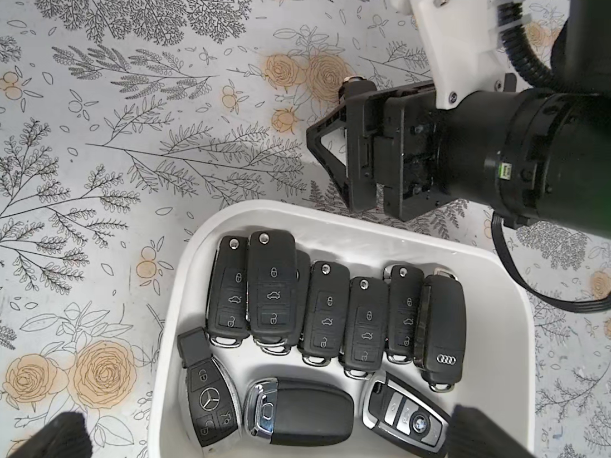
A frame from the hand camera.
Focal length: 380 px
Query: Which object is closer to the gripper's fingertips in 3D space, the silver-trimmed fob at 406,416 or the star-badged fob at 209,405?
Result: the star-badged fob
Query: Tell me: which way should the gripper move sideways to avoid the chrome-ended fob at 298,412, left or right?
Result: left
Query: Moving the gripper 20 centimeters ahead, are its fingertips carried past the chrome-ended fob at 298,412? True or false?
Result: true
